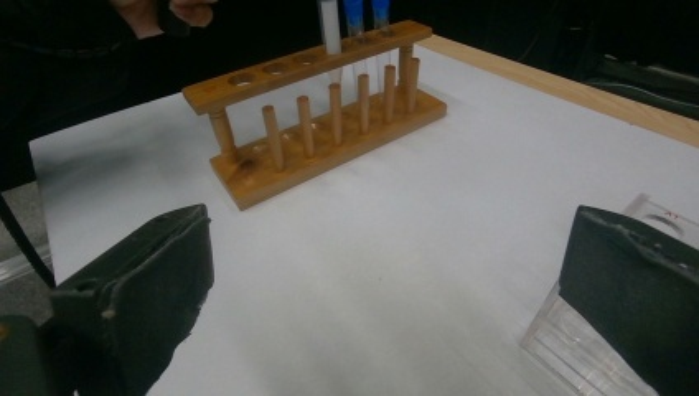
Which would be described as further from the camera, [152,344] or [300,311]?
[300,311]

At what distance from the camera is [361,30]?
0.33 metres

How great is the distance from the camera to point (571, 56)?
1.46 m

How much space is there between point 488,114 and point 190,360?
35.8cm

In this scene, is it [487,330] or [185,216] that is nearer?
[185,216]

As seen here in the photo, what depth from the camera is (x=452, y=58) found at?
0.51 metres

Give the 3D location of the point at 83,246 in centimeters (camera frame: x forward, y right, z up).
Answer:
(27.7, -20.7, -3.8)

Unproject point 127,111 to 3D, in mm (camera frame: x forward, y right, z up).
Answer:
(438, -272, 106)

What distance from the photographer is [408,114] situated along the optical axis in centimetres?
36.7

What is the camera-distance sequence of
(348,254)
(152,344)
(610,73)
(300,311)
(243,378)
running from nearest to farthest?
(152,344), (243,378), (300,311), (348,254), (610,73)

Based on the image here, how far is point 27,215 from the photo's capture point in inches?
49.27

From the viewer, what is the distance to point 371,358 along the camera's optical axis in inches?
7.99

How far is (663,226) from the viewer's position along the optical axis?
176mm

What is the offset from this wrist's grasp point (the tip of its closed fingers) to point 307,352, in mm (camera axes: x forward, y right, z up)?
(96, -33, -83)

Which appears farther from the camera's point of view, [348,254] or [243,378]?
[348,254]

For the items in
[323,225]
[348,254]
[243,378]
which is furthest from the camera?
[323,225]

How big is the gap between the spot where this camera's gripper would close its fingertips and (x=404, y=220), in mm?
173

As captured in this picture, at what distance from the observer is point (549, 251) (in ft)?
0.83

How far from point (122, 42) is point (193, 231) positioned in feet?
0.98

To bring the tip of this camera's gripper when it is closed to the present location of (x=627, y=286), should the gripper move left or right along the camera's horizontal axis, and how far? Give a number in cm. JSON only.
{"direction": "right", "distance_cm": 4.6}

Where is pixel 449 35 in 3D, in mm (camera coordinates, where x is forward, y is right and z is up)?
(1524, 428, 691)

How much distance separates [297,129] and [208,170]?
0.09 m

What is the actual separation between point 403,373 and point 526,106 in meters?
0.33

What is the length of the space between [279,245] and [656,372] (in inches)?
9.08

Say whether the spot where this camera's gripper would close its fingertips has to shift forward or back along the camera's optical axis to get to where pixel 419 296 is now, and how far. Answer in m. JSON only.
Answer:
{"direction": "forward", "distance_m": 0.119}

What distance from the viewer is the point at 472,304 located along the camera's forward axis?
22.5 cm
